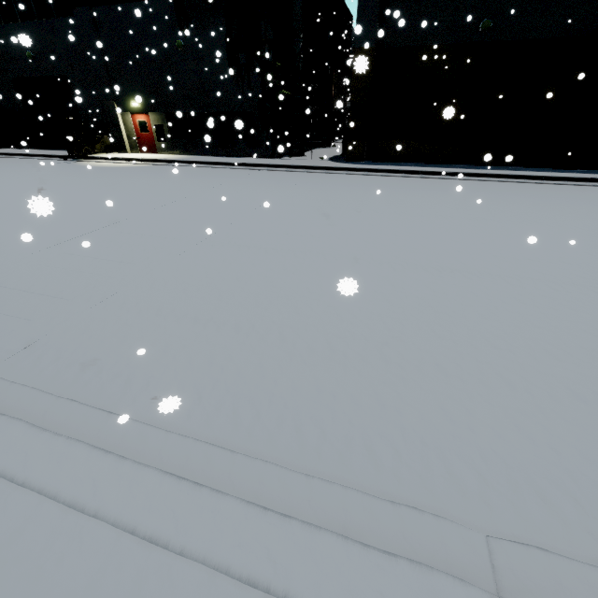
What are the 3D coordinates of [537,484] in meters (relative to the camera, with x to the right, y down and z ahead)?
(1.85, 1.44, 2.32)

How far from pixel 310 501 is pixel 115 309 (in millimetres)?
3840

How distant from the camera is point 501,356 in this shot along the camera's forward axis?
355cm

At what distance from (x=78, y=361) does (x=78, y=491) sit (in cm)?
193

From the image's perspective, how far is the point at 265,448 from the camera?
8.46ft

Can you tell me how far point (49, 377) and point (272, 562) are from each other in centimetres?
311

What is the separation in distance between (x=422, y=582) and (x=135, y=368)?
3.16 metres

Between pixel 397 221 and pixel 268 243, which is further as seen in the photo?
pixel 397 221

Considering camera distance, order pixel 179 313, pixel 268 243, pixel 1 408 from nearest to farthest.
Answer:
1. pixel 1 408
2. pixel 179 313
3. pixel 268 243

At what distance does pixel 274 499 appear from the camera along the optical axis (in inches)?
84.9

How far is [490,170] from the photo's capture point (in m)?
14.0

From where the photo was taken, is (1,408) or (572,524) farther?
(1,408)

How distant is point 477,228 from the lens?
301 inches

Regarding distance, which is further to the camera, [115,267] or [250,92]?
[250,92]

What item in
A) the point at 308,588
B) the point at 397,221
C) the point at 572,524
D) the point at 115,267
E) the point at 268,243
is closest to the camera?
the point at 308,588

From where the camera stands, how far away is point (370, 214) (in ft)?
28.6

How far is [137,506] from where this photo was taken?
6.28 ft

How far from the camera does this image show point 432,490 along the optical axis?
7.50 feet

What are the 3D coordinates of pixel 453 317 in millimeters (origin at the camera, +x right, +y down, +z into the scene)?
(2196, 259, 4246)

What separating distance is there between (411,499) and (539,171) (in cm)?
1710

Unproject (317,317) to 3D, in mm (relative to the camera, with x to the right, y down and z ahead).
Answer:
(259, 259, 4254)

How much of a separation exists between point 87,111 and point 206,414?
26.0m

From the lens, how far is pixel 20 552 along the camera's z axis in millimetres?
1756
